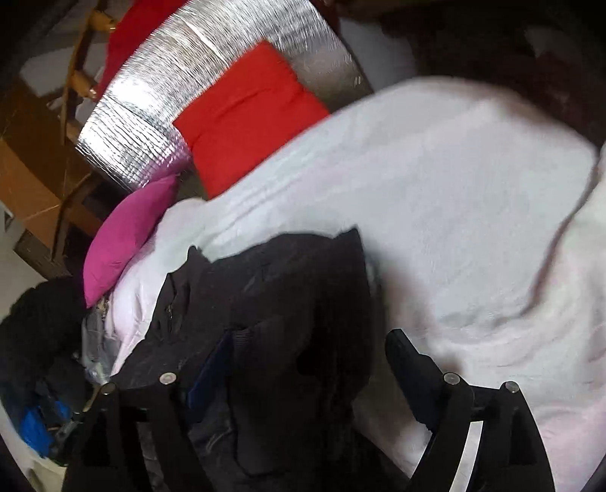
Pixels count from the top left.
Q: how about the spot at (347, 333), is it farther than 0.061 metres from the camera
Write 1 for yes and 0 for no.
A: 1
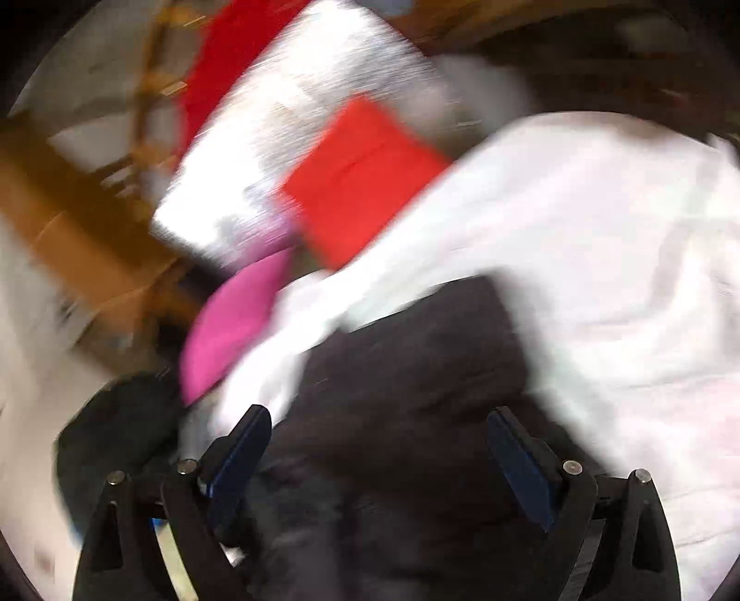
Q: how about the spot at (502, 183), is it farther than 0.2 metres from the camera
Write 1 for yes and 0 for no.
A: 1
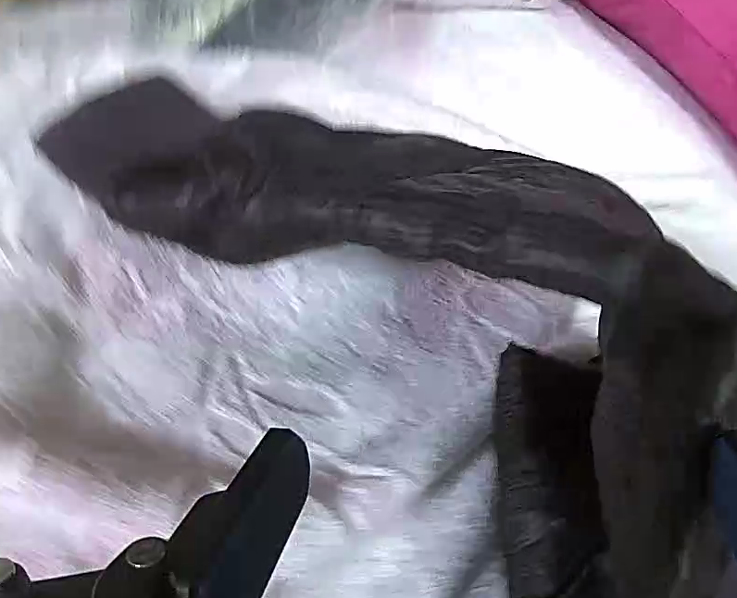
Q: how about the spot at (415, 416), is it farther than 0.09 metres from the camera
Write 1 for yes and 0 for no.
A: 1
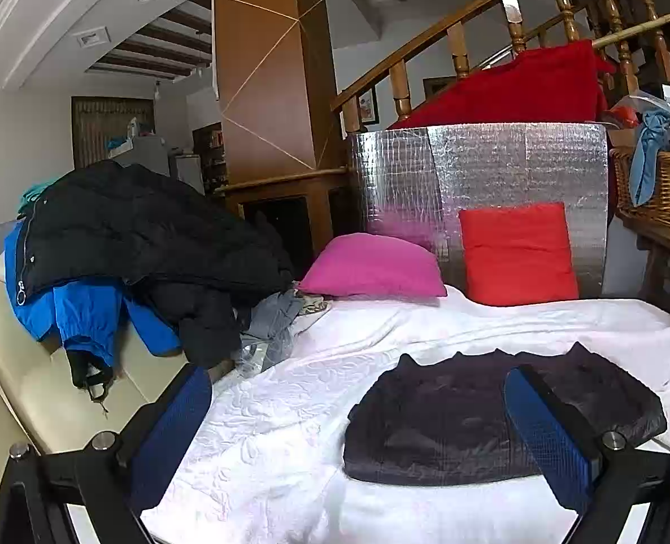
Q: how about the spot at (260, 519), is it farther than 0.2 metres from the camera
Write 1 for yes and 0 for no.
A: 1
